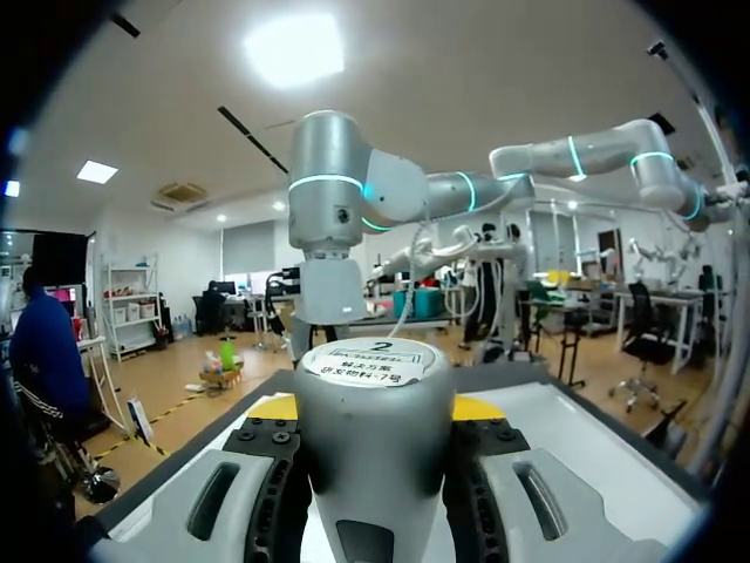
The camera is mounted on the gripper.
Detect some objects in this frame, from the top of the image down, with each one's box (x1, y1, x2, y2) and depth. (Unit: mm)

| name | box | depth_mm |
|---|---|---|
| computer monitor | [217, 282, 237, 294] | 4623 |
| teal box | [414, 287, 444, 319] | 1425 |
| teal box | [393, 291, 414, 318] | 1498 |
| black office chair | [192, 296, 206, 335] | 4231 |
| green bottle | [219, 339, 236, 372] | 2129 |

